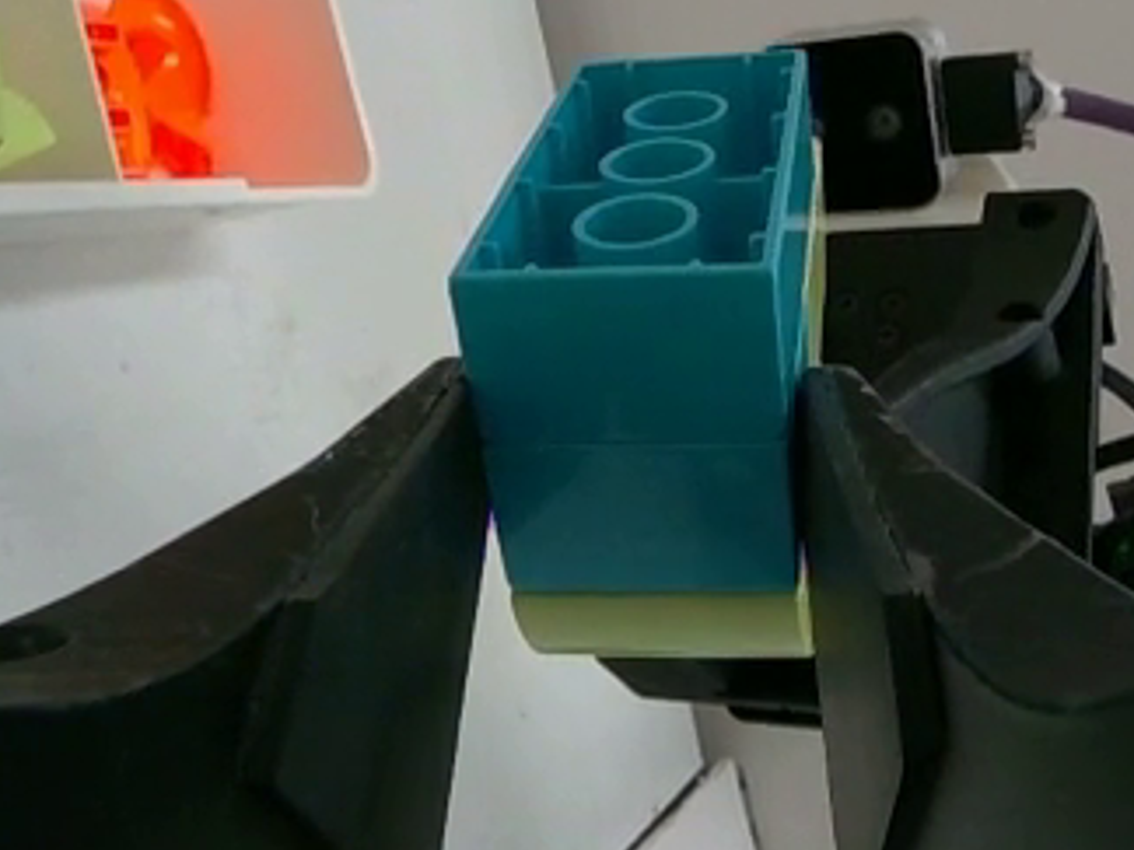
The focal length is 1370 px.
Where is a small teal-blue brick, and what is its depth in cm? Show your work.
Location: (596, 519)
Edge pixels: (498, 519), (792, 519)
Size in the image = 792 - 498 = 294 px
True size ≈ 2.9 cm
Depth = focal length * true size / size in the image = 1370 * 2.9 / 294 = 13.5 cm
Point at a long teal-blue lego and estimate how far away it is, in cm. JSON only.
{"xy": [628, 288], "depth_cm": 12.5}
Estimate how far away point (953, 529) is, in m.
0.095
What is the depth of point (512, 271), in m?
0.127
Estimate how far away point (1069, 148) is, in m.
0.805
